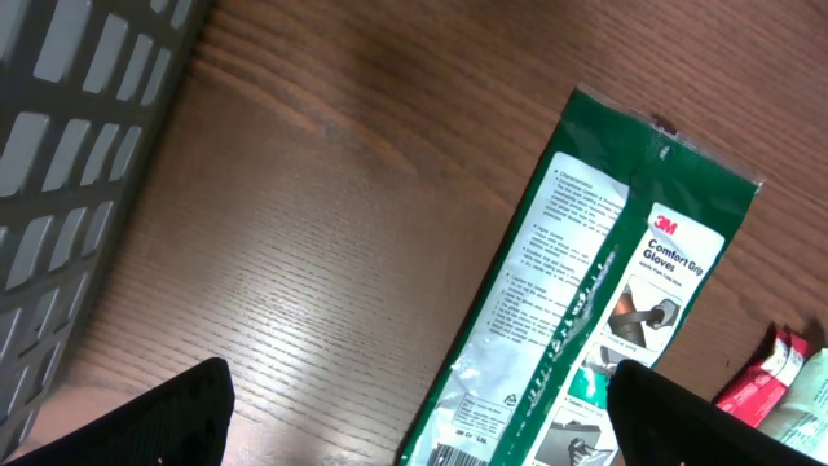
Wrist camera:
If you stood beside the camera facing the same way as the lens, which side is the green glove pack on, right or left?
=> right
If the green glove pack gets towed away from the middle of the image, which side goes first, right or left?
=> right
